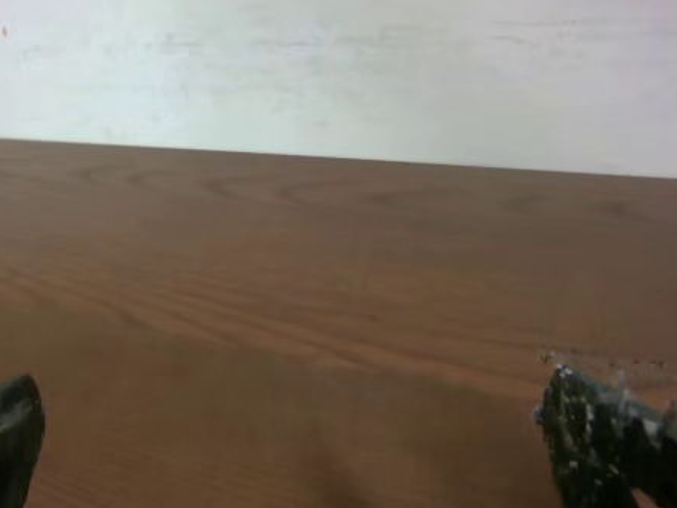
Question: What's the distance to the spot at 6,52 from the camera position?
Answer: 67 cm

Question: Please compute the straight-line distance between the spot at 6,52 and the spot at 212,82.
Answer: 34 cm

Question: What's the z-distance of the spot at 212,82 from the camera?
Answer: 62 cm

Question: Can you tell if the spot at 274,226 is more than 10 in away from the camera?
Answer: yes

